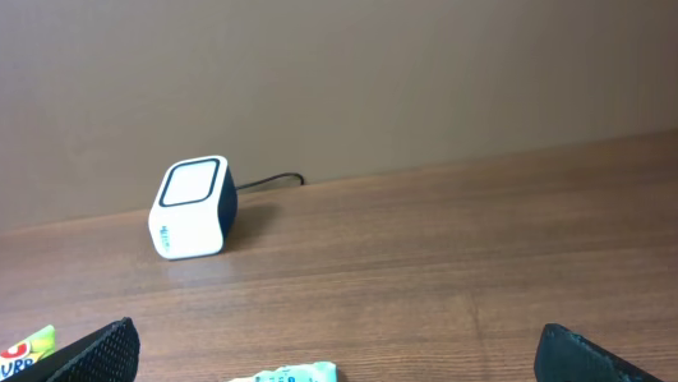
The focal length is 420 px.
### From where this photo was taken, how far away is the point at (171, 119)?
Around 0.612 m.

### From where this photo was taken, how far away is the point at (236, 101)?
Around 0.595 m.

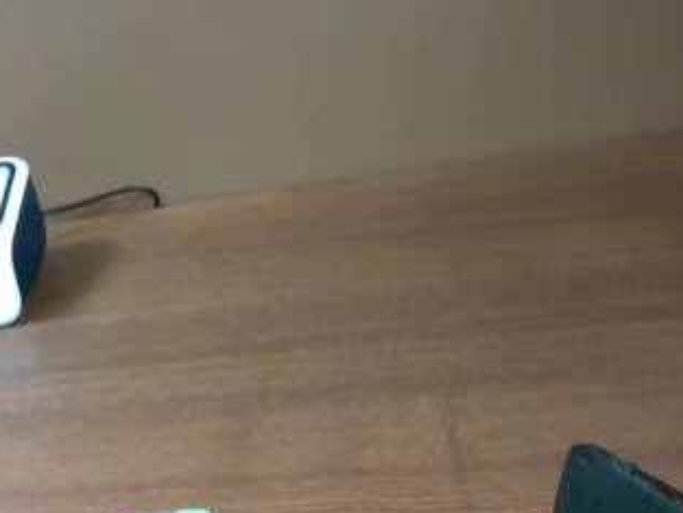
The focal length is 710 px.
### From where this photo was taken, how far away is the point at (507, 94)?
Around 0.610 m.

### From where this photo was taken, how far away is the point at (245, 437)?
Around 0.367 m.

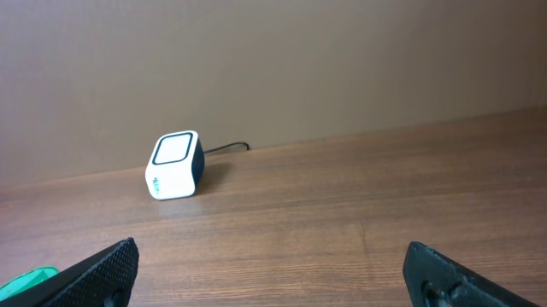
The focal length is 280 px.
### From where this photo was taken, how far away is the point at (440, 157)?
Around 0.460 m.

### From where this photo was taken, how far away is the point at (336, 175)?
Around 0.475 m.

